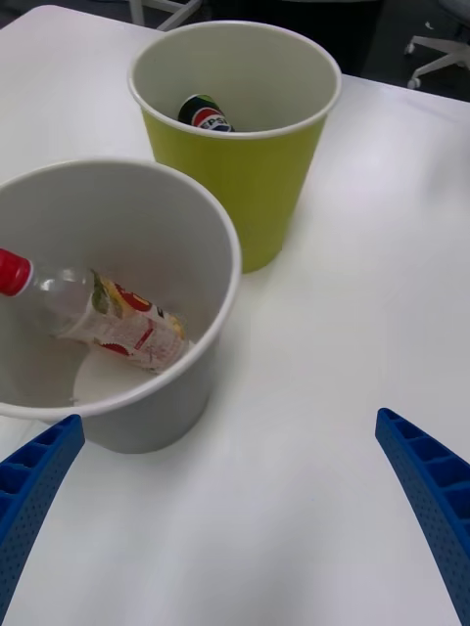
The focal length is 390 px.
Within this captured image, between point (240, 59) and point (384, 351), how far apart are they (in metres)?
0.386

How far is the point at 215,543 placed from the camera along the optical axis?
37.1 centimetres

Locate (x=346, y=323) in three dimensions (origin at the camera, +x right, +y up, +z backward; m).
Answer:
(0.144, -0.011, -0.493)

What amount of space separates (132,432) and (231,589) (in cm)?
18.7

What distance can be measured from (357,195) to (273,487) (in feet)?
1.493

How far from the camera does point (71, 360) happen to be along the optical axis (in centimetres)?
43.8

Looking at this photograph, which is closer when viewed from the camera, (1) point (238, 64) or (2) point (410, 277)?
(1) point (238, 64)

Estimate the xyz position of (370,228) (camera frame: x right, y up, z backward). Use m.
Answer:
(0.205, 0.130, -0.574)

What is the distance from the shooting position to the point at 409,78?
2.704 m

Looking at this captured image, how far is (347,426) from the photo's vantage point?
42.7cm

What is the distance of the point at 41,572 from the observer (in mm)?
358

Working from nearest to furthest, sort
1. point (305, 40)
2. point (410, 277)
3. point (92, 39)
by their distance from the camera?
1. point (305, 40)
2. point (410, 277)
3. point (92, 39)

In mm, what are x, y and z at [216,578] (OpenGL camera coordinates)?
(-16, -247, -356)

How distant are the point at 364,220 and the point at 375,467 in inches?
14.00

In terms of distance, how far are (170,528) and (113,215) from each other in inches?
11.97

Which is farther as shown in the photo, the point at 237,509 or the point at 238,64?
the point at 238,64

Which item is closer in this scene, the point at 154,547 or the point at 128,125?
the point at 154,547

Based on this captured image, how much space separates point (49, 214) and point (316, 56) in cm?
31.7

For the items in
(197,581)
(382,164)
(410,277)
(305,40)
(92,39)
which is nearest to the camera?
(197,581)

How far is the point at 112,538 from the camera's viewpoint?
37.3 cm

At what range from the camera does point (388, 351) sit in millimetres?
473

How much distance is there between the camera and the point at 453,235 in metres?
0.572

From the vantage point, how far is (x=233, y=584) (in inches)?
13.95
